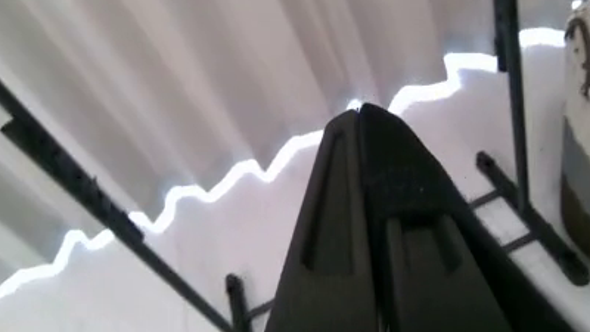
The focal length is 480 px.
[INFO] point (24, 174) depth (feet): 4.4
[INFO] point (185, 269) observed depth (feet): 4.5
[INFO] point (280, 171) camera distance (feet): 4.8
[INFO] point (158, 96) camera depth (feet): 4.2
[INFO] estimated depth of point (123, 6) (feet): 3.7
[INFO] estimated depth of point (553, 195) (feet): 3.7
